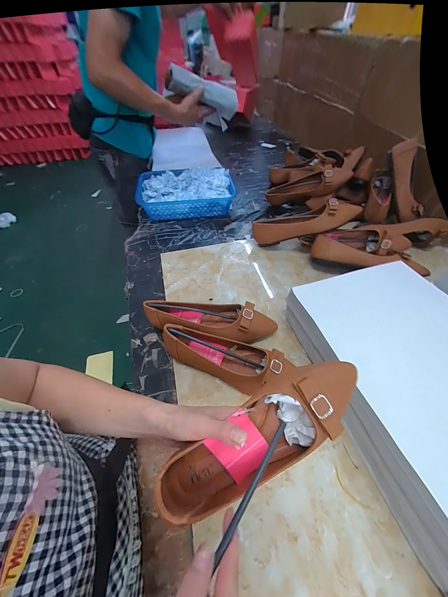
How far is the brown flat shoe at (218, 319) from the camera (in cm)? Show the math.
Edges: (149, 321), (276, 323)
True span across the view ~ 26.6 cm
Apparent span = sqrt((276 - 149)**2 + (323 - 321)**2) = 127 px
Focal length ~ 220 px
Depth = focal length * true span / apparent span = 220 * 26.6 / 127 = 46.1 cm
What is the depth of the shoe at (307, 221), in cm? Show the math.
Edges: (253, 239), (362, 206)
True span across the view ~ 30.2 cm
Apparent span = sqrt((362 - 253)**2 + (239 - 206)**2) = 114 px
Depth = focal length * true span / apparent span = 220 * 30.2 / 114 = 58.3 cm
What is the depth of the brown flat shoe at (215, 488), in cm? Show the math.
Edges: (155, 501), (356, 375)
True span across the view ~ 26.7 cm
Apparent span = sqrt((356 - 155)**2 + (501 - 375)**2) = 237 px
Depth = focal length * true span / apparent span = 220 * 26.7 / 237 = 24.8 cm
